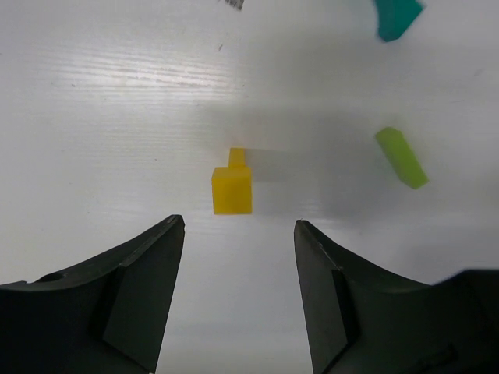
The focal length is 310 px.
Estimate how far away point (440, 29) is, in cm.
22.7
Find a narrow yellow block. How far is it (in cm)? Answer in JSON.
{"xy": [231, 182], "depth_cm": 19.0}
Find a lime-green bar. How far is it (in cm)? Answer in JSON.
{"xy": [399, 153], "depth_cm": 23.5}
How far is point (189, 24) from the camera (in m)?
0.225
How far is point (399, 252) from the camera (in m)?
0.294
